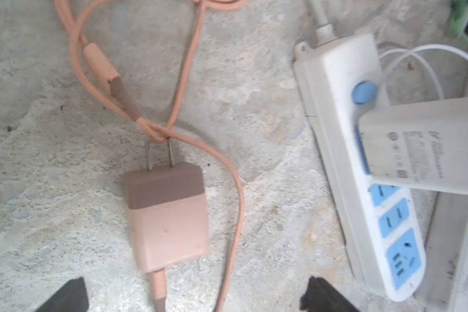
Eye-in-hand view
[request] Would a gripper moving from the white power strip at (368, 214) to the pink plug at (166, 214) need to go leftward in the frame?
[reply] Yes
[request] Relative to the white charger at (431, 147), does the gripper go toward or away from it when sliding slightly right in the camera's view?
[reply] Toward
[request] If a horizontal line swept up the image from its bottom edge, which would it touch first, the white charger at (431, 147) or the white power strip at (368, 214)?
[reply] The white power strip
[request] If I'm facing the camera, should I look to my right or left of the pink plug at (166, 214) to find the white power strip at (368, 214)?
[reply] Left
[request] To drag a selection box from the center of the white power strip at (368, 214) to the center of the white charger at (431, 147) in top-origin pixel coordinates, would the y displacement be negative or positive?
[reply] Negative
